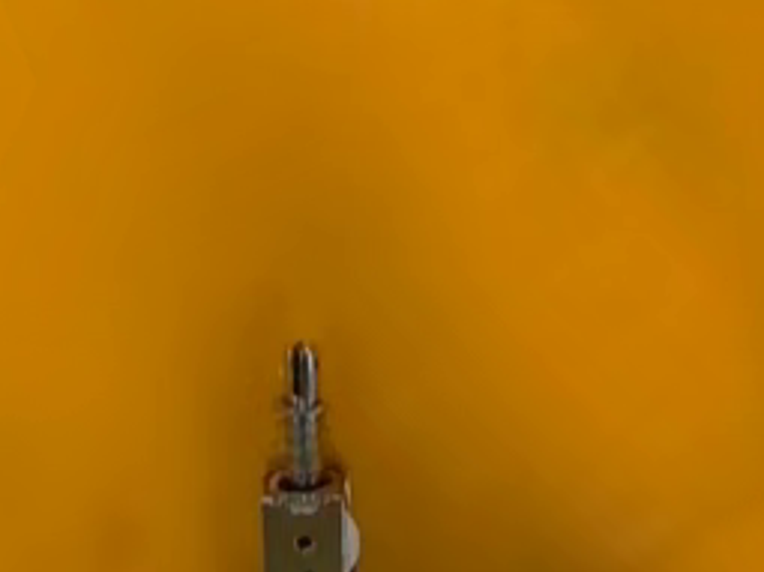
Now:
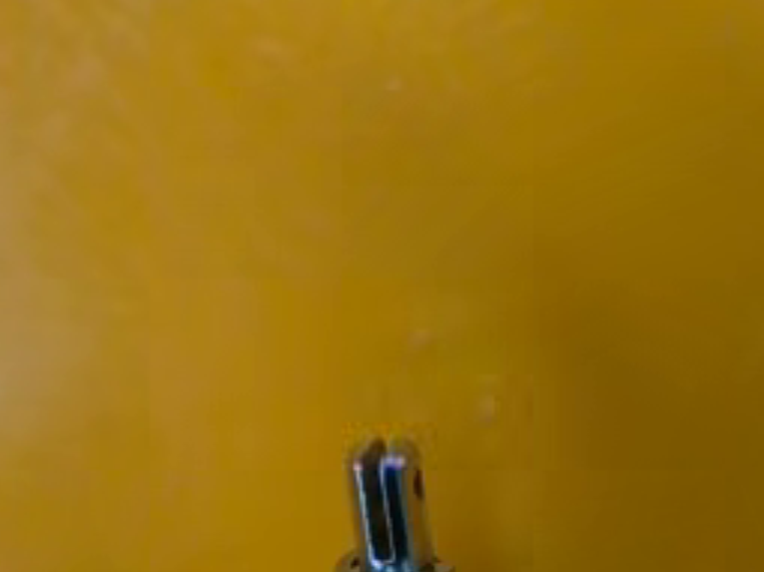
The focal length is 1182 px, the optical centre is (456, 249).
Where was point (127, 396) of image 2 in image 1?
[79, 323]
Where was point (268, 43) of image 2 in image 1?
[225, 164]
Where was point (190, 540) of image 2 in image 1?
[85, 411]
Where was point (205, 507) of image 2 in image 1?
[101, 395]
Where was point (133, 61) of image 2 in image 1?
[150, 151]
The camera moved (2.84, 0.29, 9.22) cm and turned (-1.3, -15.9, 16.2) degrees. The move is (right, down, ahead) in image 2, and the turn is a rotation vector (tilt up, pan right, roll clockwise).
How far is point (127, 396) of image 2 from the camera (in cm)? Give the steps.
Same point in image 1: (79, 323)
Lens distortion: small
Without the rotation = (79, 323) rotated by (1.3, 15.9, -16.2) degrees = (445, 346)
Shift in x = 445 - 127 = 318 px
Pixels from centre = 445 - 456 = -11 px
Depth = (focal length · move right - pixels from centre · move ahead) / shift = (1182 · 2.84 - (-11) · 9.22) / 318 = (3356.88 - (-101.42)) / 318 = 3458.3 / 318 = 10.9 cm
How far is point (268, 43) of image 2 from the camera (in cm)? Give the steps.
Same point in image 1: (225, 164)
Lens distortion: small
Without the rotation = (225, 164) rotated by (1.3, 15.9, -16.2) degrees = (534, 160)
Shift in x = 534 - 268 = 266 px
Pixels from centre = 534 - 456 = 78 px
Depth = (focal length · move right - pixels from centre · move ahead) / shift = (1182 · 2.84 - 78 · 9.22) / 266 = (3356.88 - 719.16) / 266 = 2637.72 / 266 = 9.9 cm
